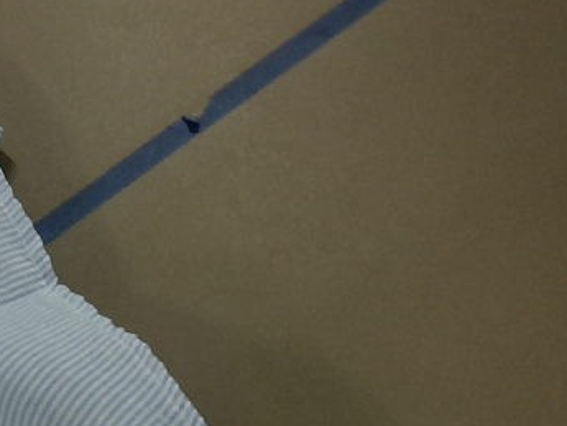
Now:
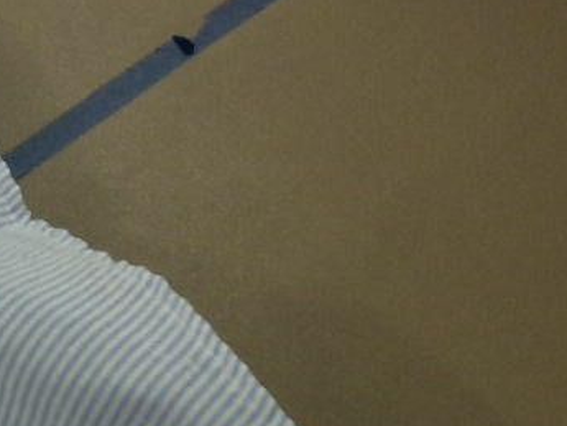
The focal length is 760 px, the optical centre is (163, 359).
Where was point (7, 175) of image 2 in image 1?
[40, 246]
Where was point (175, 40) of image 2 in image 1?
[183, 120]
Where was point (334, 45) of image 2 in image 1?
[315, 127]
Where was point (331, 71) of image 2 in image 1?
[310, 151]
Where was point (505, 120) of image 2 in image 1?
[451, 199]
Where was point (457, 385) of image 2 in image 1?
[388, 424]
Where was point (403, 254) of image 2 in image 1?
[355, 313]
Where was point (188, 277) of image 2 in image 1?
[183, 327]
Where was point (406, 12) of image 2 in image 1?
[378, 97]
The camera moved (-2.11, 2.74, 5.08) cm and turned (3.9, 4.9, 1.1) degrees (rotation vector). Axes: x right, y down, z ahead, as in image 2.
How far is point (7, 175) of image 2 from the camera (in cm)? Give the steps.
Same point in image 1: (40, 246)
Lens distortion: small
Without the rotation = (40, 246) rotated by (-3.9, -4.9, -1.1) degrees = (-28, 300)
Shift in y = 300 - 175 = 125 px
Pixels from centre = 300 - 359 = -59 px
Depth = (focal length * move down - pixels from centre * move ahead) / shift = (760 * 2.74 - (-59) * 5.08) / 125 = (2082.4 - (-299.72)) / 125 = 2382.12 / 125 = 19.1 cm
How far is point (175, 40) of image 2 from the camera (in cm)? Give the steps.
Same point in image 1: (183, 120)
Lens distortion: small
Without the rotation = (183, 120) rotated by (-3.9, -4.9, -1.1) degrees = (114, 176)
Shift in y = 176 - 40 = 136 px
Pixels from centre = 176 - 359 = -183 px
Depth = (focal length * move down - pixels from centre * move ahead) / shift = (760 * 2.74 - (-183) * 5.08) / 136 = (2082.4 - (-929.64)) / 136 = 3012.04 / 136 = 22.1 cm
